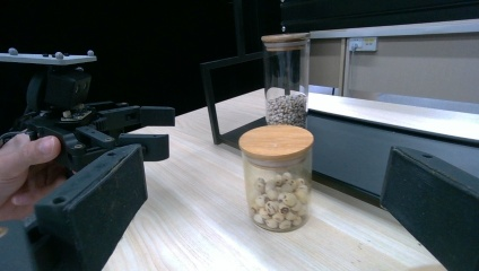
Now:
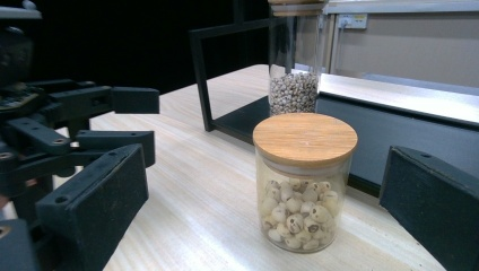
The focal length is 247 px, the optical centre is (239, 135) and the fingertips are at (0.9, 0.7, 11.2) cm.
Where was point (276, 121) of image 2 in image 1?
[258, 131]
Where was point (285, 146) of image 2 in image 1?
[259, 146]
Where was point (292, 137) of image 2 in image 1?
[266, 141]
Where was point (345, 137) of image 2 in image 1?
[303, 140]
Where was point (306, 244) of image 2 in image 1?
[281, 224]
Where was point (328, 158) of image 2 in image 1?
[286, 154]
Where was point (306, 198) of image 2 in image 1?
[283, 190]
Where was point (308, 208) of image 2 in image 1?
[283, 196]
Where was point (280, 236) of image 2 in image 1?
[262, 218]
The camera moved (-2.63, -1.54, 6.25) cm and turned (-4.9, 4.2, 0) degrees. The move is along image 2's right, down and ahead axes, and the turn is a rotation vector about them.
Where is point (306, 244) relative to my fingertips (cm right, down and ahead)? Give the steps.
Same point in image 1: (281, 224)
Lens distortion: small
With the camera's turn undone = (281, 224) rotated by (4.9, -4.2, 0) degrees = (262, 200)
Disparity in x = 262 − 306 = -44 px
Pixels from centre = 262 − 239 = 23 px
Depth = (focal length × move right − pixels from centre × move ahead) / disparity = (247 × (-2.63) − 23 × 6.25) / (-44) = (-649.61 − 143.75) / (-44) = -793.36 / (-44) = 18.0 cm
Right of the camera = (x − centre x) × depth / focal length = (306 − 239) × 18.0 / 247 = 4.9 cm
Down from the camera = (y − centre y) × depth / focal length = (244 − 135) × 18.0 / 247 = 7.9 cm
From the fingertips = (right, down, depth) − fingertips = (4.9, 7.9, 18.0) − (0.9, 0.7, 11.2) = (4.0, 7.2, 6.8) cm
Is that point where the fingertips would close? no
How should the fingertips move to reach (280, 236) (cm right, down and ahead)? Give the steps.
Same point in image 1: (262, 218)
Lens distortion: small
With the camera's turn undone = (262, 218) rotated by (4.9, -4.2, 0) degrees = (243, 195)
Disparity in y = 195 − 236 = -41 px
Pixels from centre = 195 − 135 = 60 px
Depth = (focal length × move down − pixels from centre × move ahead) / disparity = (247 × (-1.54) − 60 × 6.25) / (-41) = (-380.38 − 375) / (-41) = -755.38 / (-41) = 18.4 cm
Right of the camera = (x − centre x) × depth / focal length = (280 − 239) × 18.4 / 247 = 3.1 cm
Down from the camera = (y − centre y) × depth / focal length = (236 − 135) × 18.4 / 247 = 7.5 cm
From the fingertips = (right, down, depth) − fingertips = (3.1, 7.5, 18.4) − (0.9, 0.7, 11.2) = (2.2, 6.8, 7.2) cm
Is that point where the fingertips would close? no
